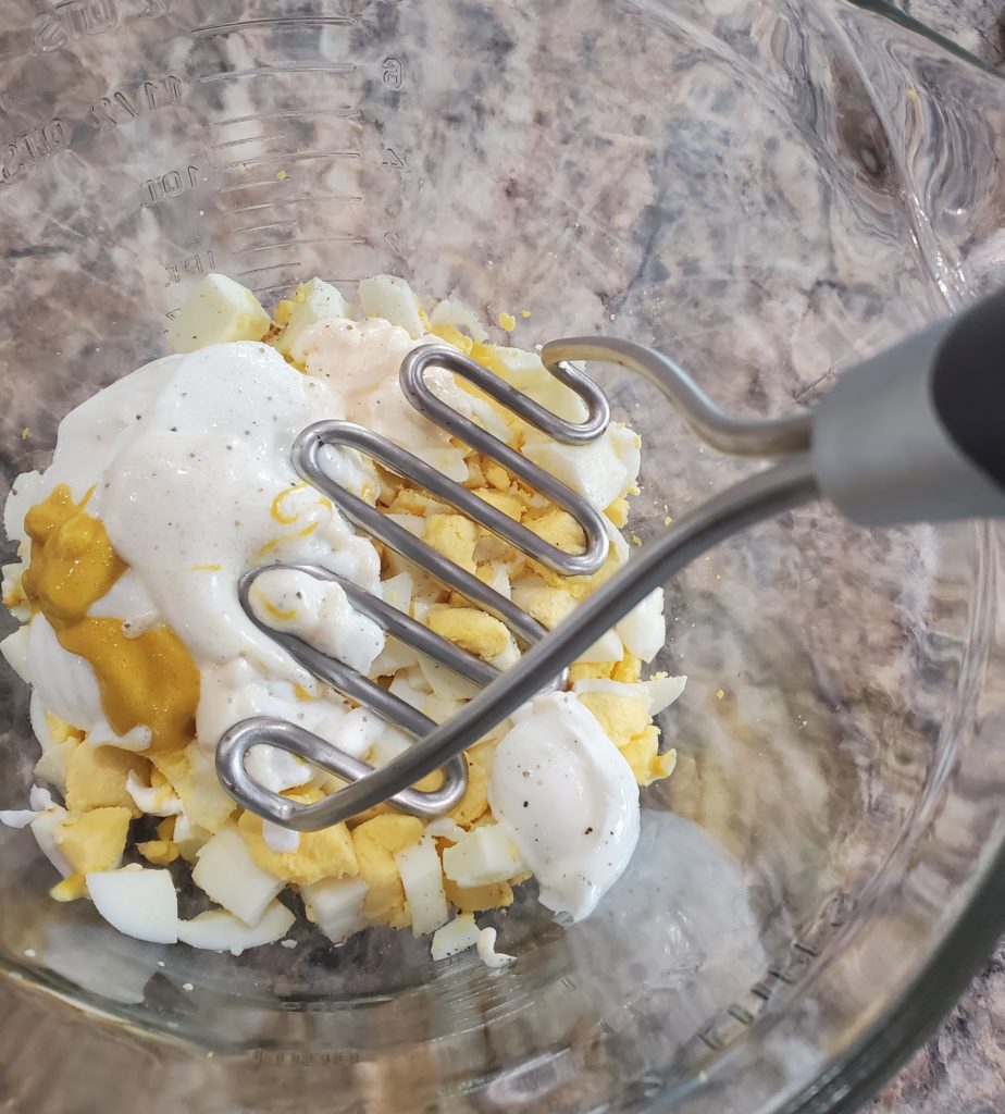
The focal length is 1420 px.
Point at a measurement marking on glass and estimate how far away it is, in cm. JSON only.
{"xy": [272, 24], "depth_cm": 27.7}
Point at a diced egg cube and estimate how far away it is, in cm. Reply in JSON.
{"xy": [235, 929], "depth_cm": 25.1}
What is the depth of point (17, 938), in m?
0.23
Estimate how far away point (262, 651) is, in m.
0.24
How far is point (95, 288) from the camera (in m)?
0.28
